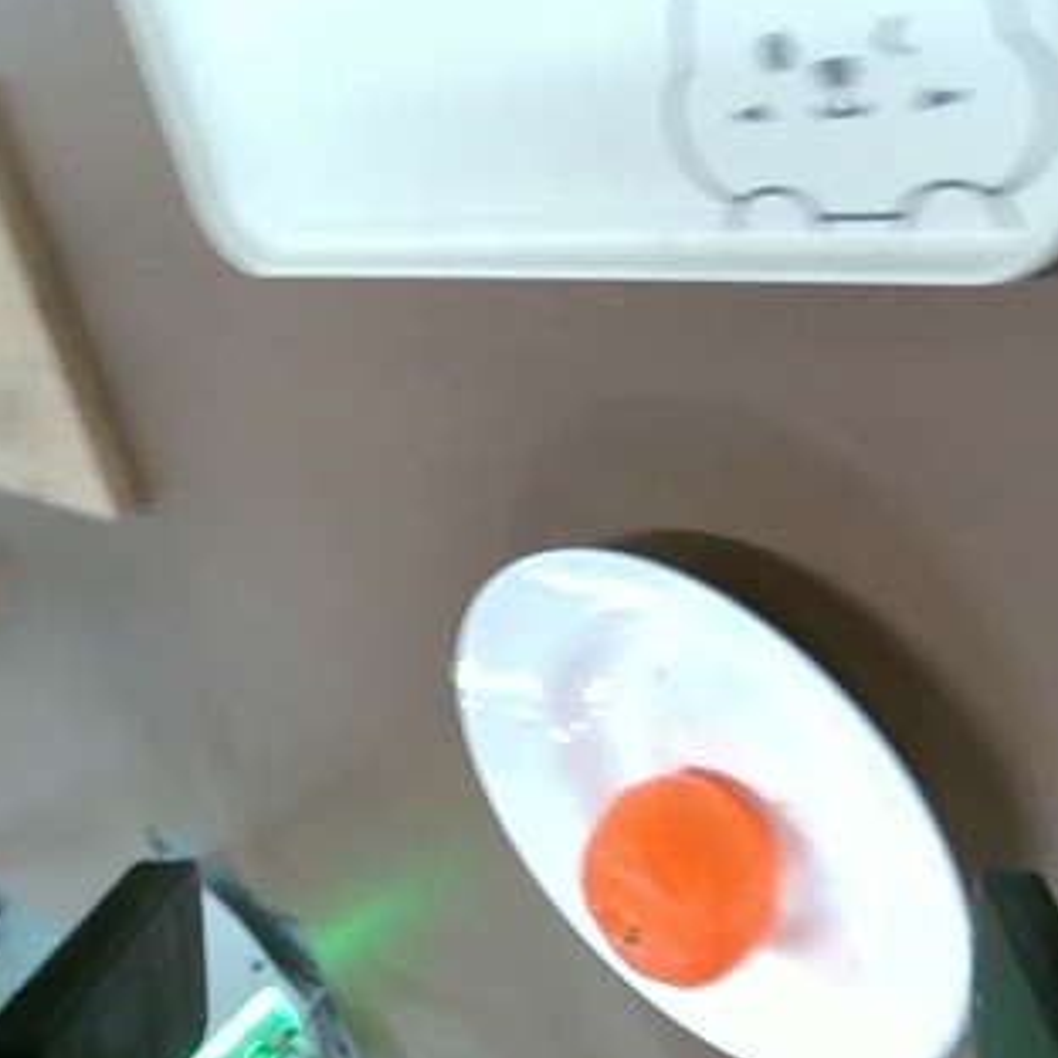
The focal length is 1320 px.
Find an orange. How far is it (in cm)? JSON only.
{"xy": [683, 873], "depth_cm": 45.2}
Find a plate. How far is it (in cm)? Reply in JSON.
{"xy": [605, 673], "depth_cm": 50.2}
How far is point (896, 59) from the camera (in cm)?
32.8
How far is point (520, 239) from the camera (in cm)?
44.4
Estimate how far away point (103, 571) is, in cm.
81.8
